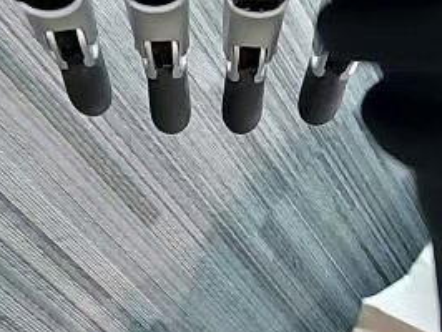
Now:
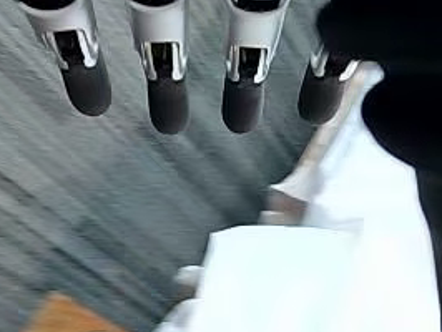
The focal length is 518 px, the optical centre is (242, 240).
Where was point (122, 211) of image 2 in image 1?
[195, 317]
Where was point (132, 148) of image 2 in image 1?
[212, 253]
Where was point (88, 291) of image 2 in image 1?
out of view
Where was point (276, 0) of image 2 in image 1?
on the gripper
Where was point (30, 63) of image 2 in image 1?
[125, 167]
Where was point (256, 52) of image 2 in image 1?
on the gripper
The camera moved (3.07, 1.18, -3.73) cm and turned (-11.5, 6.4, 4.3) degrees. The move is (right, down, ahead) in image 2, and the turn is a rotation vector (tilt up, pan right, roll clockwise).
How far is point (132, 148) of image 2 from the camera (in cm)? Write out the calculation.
Same point in image 1: (212, 253)
Lens distortion: small
With the camera's turn undone = (212, 253) rotated by (11.5, -6.4, -4.3) degrees = (149, 152)
Shift in x = 149 − 132 = 17 px
Pixels from centre = 149 − 242 = -93 px
Depth = (focal length × move right − pixels from centre × move ahead) ÷ shift = (518 × 3.07 − (-93) × (-3.73)) ÷ 17 = (1590.26 − 346.89) ÷ 17 = 1243.37 ÷ 17 = 73.1 cm
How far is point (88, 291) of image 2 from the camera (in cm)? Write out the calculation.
Same point in image 1: out of view, so can't triangulate
Estimated depth ≈ 73.1 cm
